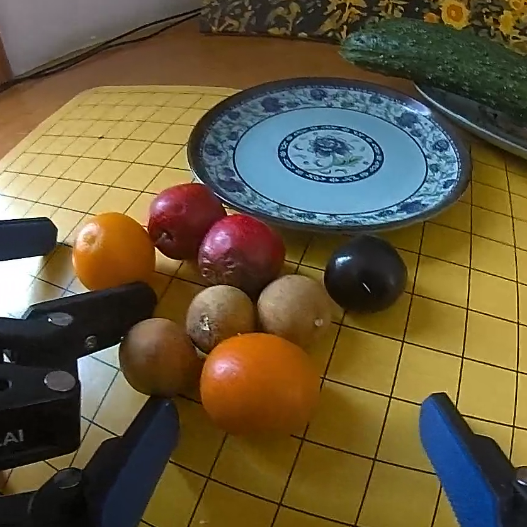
(1) closest to cam between the plate seen at (x=305, y=153) and the dark fruit seen at (x=364, y=275)?
Solution: dark fruit
(2) how wide the dark fruit seen at (x=364, y=275) is, in inches? Number only.
Solution: 1
(3) Work out how far the brown fruit seen at (x=221, y=312) is from the plate seen at (x=305, y=153). Give it in inches. Number only.
Solution: 5
